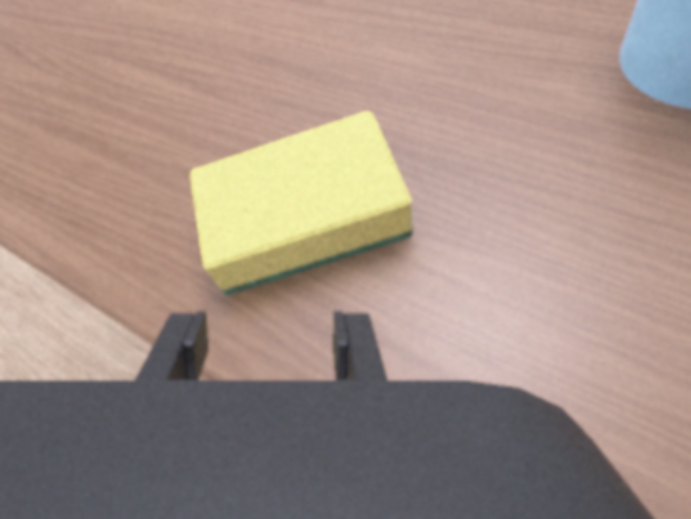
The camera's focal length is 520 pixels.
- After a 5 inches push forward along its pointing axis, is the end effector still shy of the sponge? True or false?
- true
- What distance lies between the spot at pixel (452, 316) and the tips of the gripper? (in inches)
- 6.1 inches
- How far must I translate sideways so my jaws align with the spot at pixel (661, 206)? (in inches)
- right: 7.5 inches
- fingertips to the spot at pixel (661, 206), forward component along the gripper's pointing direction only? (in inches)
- 5.7 inches
